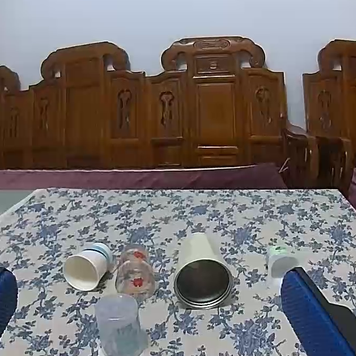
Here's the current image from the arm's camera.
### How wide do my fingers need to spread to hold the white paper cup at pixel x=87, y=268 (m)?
Approx. 0.063 m.

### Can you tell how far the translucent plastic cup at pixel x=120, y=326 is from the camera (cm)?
Approx. 37.4 cm.

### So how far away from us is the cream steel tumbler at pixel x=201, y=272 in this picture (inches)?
Approx. 19.8 in.

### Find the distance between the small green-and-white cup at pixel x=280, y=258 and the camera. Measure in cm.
Approx. 50.8 cm.

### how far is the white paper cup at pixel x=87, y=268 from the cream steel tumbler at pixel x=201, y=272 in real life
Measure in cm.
Approx. 19.4 cm.

